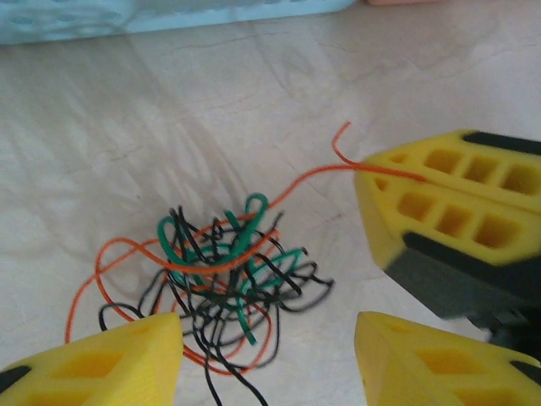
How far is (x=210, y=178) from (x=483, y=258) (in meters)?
0.123

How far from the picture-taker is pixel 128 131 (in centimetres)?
15.6

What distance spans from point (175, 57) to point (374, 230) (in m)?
0.125

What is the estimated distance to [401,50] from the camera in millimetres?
215

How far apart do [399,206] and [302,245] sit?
8.6 cm

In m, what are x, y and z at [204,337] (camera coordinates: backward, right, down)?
(-0.167, -0.031, 0.067)

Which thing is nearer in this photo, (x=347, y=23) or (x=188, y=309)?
(x=188, y=309)

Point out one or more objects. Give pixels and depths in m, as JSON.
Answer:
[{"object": "table", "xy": [128, 152], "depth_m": 0.157}]

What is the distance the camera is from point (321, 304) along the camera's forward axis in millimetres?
198

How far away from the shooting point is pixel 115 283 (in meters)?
0.156

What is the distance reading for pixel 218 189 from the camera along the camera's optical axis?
173mm

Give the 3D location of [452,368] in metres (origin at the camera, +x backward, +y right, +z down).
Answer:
(-0.071, 0.040, 0.035)

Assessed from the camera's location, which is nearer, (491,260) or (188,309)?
(491,260)

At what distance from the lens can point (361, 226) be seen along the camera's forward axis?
207 millimetres

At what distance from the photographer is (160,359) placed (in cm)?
7.8

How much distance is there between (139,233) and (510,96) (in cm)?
28.7

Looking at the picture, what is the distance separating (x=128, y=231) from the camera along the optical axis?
0.517ft

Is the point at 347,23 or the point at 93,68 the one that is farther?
the point at 347,23
